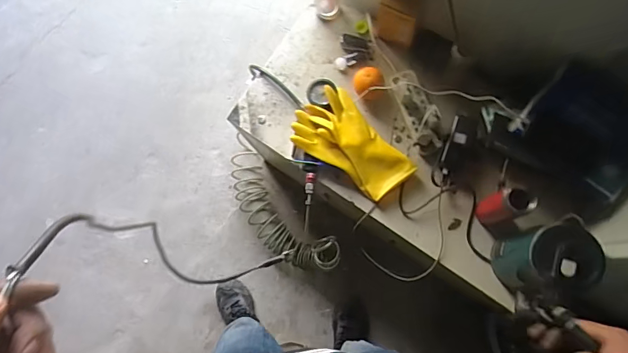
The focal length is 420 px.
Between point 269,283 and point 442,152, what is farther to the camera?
point 269,283

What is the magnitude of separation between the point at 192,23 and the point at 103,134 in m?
0.460

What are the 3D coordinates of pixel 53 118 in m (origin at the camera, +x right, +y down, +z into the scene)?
(-0.827, -0.182, 1.331)

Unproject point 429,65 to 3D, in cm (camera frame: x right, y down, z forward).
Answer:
(25.0, -24.1, 91.0)

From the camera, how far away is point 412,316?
3.646 feet

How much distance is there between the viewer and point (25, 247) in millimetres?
1255

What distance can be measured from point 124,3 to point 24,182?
656 millimetres

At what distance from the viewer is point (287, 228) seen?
1.193 metres

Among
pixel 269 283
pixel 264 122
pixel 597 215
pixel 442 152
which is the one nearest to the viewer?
pixel 597 215

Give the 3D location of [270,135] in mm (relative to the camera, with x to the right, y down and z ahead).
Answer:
(-100, -94, 957)

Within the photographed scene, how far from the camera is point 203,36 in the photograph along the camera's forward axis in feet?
4.474

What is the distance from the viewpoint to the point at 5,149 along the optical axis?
4.270ft

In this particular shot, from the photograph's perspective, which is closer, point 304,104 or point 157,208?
point 304,104

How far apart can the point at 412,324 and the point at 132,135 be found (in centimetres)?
99.4

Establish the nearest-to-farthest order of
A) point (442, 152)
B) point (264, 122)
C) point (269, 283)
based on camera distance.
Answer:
point (442, 152), point (264, 122), point (269, 283)

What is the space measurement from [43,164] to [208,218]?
555 millimetres

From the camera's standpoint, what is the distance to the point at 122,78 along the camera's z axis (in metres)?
1.347

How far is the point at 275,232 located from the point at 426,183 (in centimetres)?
47.5

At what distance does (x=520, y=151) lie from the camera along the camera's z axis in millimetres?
740

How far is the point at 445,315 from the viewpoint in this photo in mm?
1008

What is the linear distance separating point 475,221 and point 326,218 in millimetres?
533

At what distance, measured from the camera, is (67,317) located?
1234 millimetres
